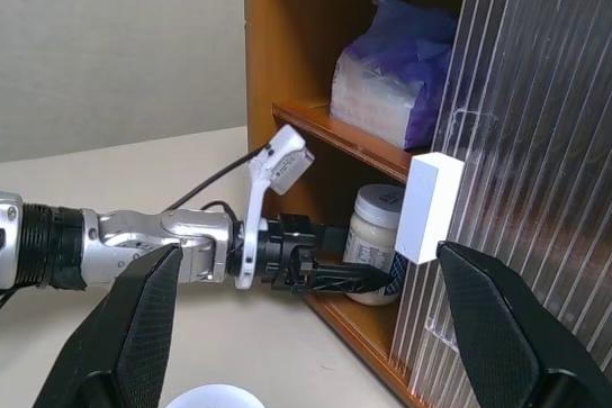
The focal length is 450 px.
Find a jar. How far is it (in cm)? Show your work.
Location: (378, 201)
Opposite edges: (375, 184), (375, 305)
Span in the image = 305 - 184 = 121 px
True span ≈ 9.1 cm
Distance = focal length * true span / span in the image = 450 * 9.1 / 121 = 33.8 cm
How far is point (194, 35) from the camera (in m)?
0.902
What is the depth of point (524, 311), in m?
0.077
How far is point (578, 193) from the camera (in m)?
0.161
